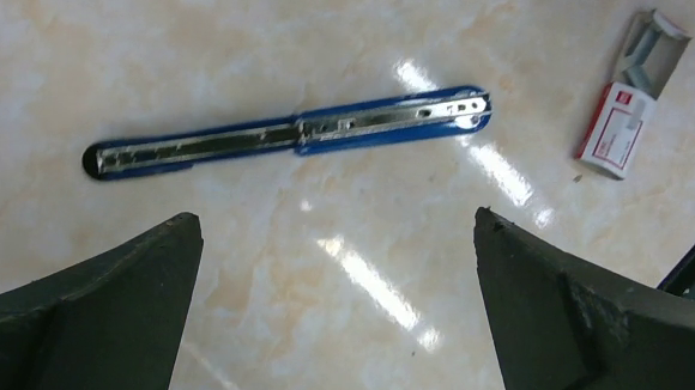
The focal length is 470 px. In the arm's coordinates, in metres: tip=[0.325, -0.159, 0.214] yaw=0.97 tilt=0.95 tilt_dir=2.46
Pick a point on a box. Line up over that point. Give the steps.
Box: pixel (654, 46)
Where the gripper would land: (308, 209)
Offset right in the image ~ 0.282 m
Offset up in the image ~ 0.131 m
Image right, in the arm's axes = (cos(yaw), sin(yaw)) = (cos(0.97), sin(0.97)) = (0.565, 0.825)
Image up, in the arm's axes = (-sin(yaw), cos(yaw)) = (-0.825, 0.565)
Move = offset right * image right + offset up * image up = 0.282 * (0.565, 0.825) + 0.131 * (-0.825, 0.565) = (0.051, 0.307) m
New position = tip + move = (0.325, -0.159) + (0.051, 0.307) = (0.376, 0.148) m
Length of the move = sqrt(0.051**2 + 0.307**2) = 0.311 m
Lined up already (within 0.02 m)? 0.311 >= 0.02, so no
